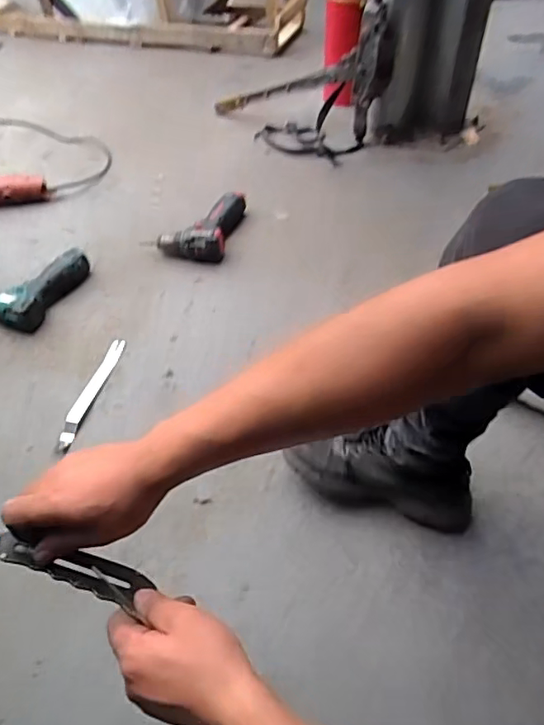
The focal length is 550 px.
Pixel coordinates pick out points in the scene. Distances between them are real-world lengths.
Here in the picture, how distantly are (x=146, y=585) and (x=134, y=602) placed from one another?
18mm

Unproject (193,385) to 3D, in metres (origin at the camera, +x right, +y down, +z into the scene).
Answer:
(-0.136, 0.039, 0.947)

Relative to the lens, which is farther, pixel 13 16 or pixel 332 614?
pixel 13 16

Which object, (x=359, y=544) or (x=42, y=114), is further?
(x=42, y=114)

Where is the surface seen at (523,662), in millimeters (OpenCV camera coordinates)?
(297, 355, 657)

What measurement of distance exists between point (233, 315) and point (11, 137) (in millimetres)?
963

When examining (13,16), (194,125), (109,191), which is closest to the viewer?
(109,191)

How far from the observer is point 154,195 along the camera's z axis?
1313 millimetres

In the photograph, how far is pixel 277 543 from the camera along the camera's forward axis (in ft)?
2.469

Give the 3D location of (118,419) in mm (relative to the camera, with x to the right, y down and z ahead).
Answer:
(-250, 93, 890)

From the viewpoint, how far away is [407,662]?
65.9 cm

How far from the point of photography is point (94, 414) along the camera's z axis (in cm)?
90.3

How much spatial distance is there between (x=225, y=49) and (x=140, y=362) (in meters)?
1.386

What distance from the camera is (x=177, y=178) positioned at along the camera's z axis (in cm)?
132.7

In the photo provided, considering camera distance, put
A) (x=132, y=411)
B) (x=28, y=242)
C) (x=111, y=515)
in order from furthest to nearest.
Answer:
1. (x=28, y=242)
2. (x=132, y=411)
3. (x=111, y=515)

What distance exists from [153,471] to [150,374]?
577 mm

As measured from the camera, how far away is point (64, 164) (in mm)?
1429

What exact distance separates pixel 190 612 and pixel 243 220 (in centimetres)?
97.3

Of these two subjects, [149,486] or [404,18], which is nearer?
[149,486]

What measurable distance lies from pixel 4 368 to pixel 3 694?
0.524 metres

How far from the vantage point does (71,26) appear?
198.3 cm

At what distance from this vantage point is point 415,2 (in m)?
1.209

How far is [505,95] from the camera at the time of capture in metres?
1.570
